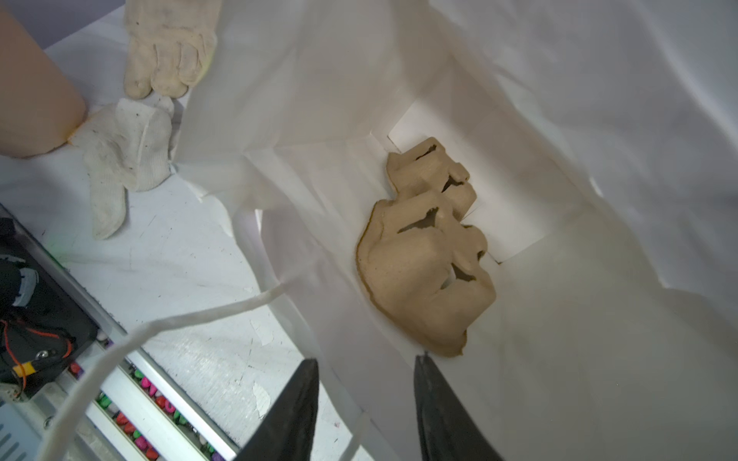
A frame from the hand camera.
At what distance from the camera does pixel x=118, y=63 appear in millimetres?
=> 361 millimetres.
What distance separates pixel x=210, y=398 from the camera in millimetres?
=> 249 millimetres.
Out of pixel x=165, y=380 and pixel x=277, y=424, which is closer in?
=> Pixel x=277, y=424.
